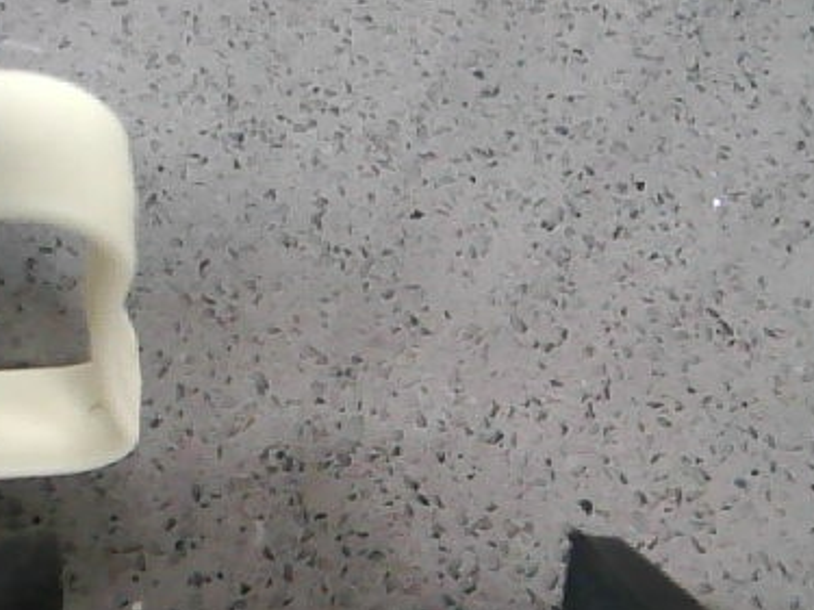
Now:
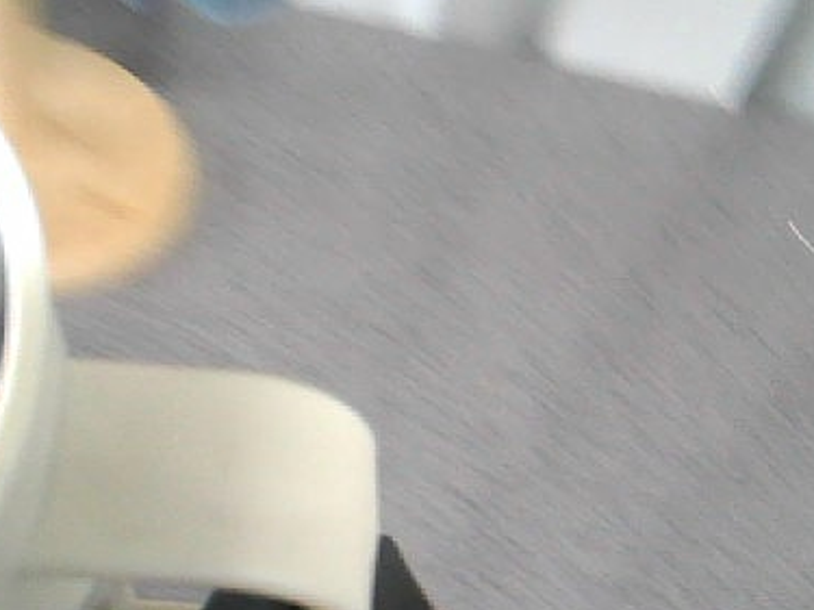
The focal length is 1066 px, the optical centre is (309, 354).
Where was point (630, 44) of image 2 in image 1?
out of view
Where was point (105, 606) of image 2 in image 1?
moved
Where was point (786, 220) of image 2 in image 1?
out of view
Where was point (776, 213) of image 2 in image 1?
out of view
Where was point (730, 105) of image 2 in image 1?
out of view
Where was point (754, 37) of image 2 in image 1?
out of view
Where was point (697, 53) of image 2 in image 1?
out of view
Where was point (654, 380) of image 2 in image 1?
out of view
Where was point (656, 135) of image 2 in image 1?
out of view
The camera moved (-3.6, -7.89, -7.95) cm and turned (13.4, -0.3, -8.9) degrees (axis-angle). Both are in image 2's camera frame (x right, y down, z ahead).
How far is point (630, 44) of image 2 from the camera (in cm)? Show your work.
Same point in image 1: out of view, so can't triangulate
Estimated depth ≈ 51.8 cm
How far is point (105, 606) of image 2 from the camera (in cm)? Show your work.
Same point in image 1: it moved, so can't triangulate
Estimated depth ≈ 11.8 cm
